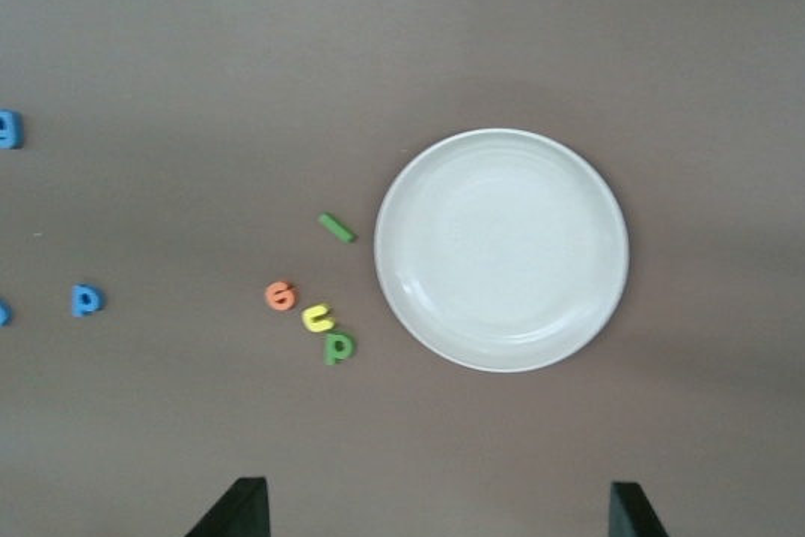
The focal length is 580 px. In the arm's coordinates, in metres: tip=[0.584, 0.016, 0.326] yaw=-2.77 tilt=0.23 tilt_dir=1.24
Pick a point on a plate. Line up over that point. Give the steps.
Plate: pixel (503, 237)
Going straight down, the gripper lands at: (524, 242)
Error right in the image: about -0.017 m
Error up in the image: about 0.005 m
Image right, in the arm's axes = (cos(yaw), sin(yaw)) = (cos(-2.77), sin(-2.77)) = (-0.932, -0.363)
Image up, in the arm's axes = (-sin(yaw), cos(yaw)) = (0.363, -0.932)
Move = error right * image right + error up * image up = -0.017 * (-0.932, -0.363) + 0.005 * (0.363, -0.932) = (0.018, 0.002) m
Target = tip + move = (0.584, 0.016) + (0.018, 0.002) = (0.602, 0.018) m
Distance to move = sqrt(0.018^2 + 0.002^2) = 0.018 m
Lined up already (within 0.02 m)? 0.018 < 0.02, so yes
